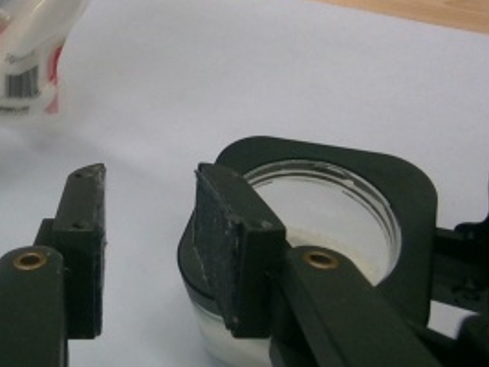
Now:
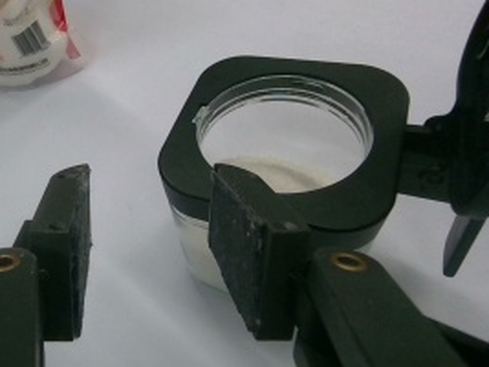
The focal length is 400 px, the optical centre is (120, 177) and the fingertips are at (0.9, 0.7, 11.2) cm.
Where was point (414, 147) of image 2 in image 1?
[446, 252]
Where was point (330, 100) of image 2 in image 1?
[356, 191]
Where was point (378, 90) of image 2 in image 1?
[404, 186]
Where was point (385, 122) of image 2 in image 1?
[413, 222]
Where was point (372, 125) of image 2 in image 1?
[400, 225]
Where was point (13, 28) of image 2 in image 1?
[13, 66]
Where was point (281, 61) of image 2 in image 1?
[304, 145]
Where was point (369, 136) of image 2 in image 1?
[397, 238]
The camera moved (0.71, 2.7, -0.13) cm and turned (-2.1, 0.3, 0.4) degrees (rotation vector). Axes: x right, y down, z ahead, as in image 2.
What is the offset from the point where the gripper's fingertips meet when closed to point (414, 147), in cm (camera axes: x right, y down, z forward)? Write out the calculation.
In image 1: (446, 252)
Lens distortion: small
Without the rotation = (446, 252) rotated by (2.1, -0.3, -0.4) degrees = (441, 234)
Disparity in y = 234 - 147 = 87 px
Pixels from centre = 234 - 177 = 57 px
Depth = (focal length · move down - pixels from centre · move ahead) / disparity = (400 · 2.7 - 57 · (-0.13)) / 87 = (1080 - (-7.41)) / 87 = 1087.41 / 87 = 12.5 cm
Right of the camera = (x - centre x) · depth / focal length = (414 - 120) · 12.5 / 400 = 9.2 cm
Down from the camera = (y - centre y) · depth / focal length = (147 - 177) · 12.5 / 400 = -0.9 cm
Offset = (right, down, depth) - fingertips = (9.2, -0.9, 12.5) - (0.9, 0.7, 11.2) = (8.3, -1.6, 1.3) cm
Between the fingers? no
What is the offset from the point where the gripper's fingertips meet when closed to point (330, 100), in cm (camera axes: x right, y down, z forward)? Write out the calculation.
In image 1: (356, 191)
Lens distortion: small
Without the rotation = (356, 191) rotated by (2.1, -0.3, -0.4) degrees = (353, 175)
Disparity in y = 175 - 100 = 75 px
Pixels from centre = 175 - 177 = -2 px
Depth = (focal length · move down - pixels from centre · move ahead) / disparity = (400 · 2.7 - (-2) · (-0.13)) / 75 = (1080 - 0.26) / 75 = 1079.74 / 75 = 14.4 cm
Right of the camera = (x - centre x) · depth / focal length = (330 - 120) · 14.4 / 400 = 7.6 cm
Down from the camera = (y - centre y) · depth / focal length = (100 - 177) · 14.4 / 400 = -2.8 cm
Offset = (right, down, depth) - fingertips = (7.6, -2.8, 14.4) - (0.9, 0.7, 11.2) = (6.7, -3.5, 3.2) cm
Between the fingers? no
